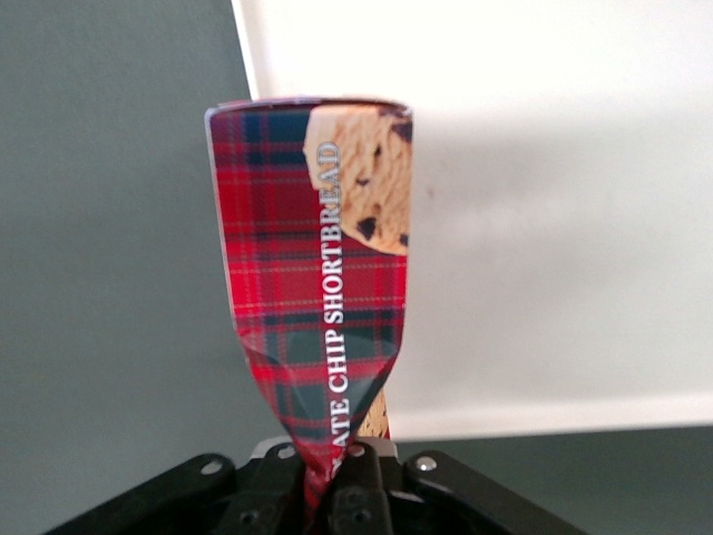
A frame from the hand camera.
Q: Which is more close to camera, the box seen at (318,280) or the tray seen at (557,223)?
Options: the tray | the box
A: the box
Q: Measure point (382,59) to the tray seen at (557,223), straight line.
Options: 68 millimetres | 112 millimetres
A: 112 millimetres
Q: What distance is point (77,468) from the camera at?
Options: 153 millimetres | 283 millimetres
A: 283 millimetres
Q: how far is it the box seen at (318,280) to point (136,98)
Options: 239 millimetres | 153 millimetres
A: 153 millimetres
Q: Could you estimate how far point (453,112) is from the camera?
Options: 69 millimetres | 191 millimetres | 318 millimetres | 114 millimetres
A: 191 millimetres
